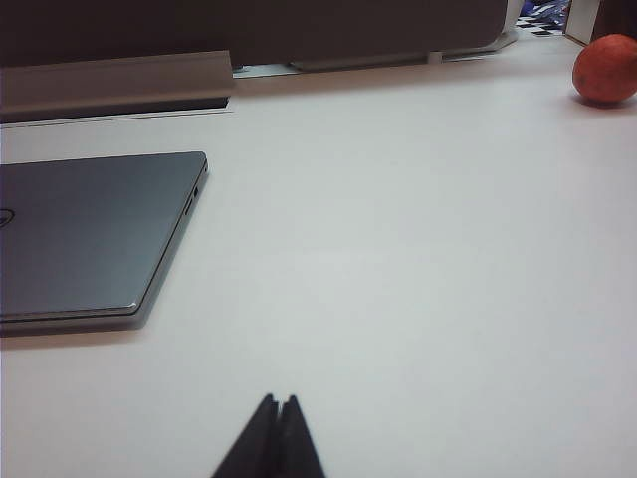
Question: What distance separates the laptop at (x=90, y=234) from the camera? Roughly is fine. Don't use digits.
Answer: thirty-five centimetres

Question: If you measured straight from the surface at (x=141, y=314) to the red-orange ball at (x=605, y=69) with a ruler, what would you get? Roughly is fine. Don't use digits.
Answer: fifty-four centimetres

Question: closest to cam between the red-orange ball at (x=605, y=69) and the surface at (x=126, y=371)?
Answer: the surface at (x=126, y=371)

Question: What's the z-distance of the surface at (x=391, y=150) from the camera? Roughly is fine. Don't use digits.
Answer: forty-nine centimetres

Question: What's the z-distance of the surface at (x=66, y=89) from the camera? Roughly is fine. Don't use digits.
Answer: seventy centimetres

